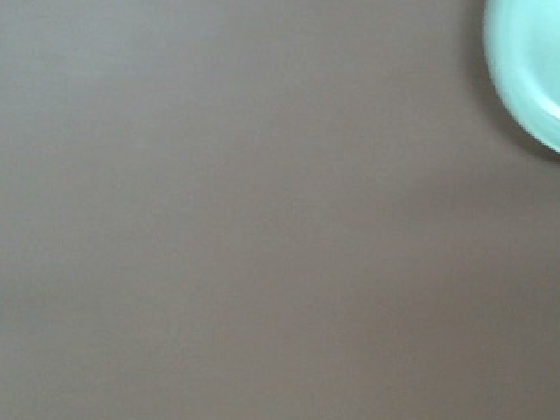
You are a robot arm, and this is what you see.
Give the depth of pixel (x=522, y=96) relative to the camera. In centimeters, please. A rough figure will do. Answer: It's 49 centimeters away.
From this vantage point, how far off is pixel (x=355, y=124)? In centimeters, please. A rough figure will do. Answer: Maybe 52 centimeters.
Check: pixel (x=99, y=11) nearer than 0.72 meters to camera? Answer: Yes
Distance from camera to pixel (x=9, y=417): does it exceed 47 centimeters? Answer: Yes
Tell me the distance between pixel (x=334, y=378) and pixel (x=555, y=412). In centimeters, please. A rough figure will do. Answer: Roughly 19 centimeters.
